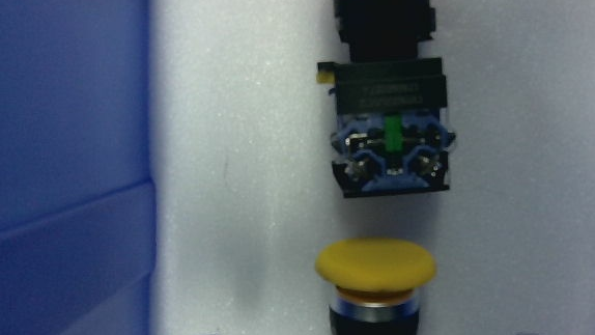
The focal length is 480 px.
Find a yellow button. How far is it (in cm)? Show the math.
Pixel: (365, 264)
Opposite edges: (315, 264), (434, 264)
Size in pixels = 434 − 315 = 119 px
Actual size ≈ 3.8 cm
Distance from the camera = focal length × actual size ÷ size in pixels = 480 × 3.8 ÷ 119 = 15.3 cm
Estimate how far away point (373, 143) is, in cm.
14.2
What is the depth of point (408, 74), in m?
0.14
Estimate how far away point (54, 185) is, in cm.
11.9
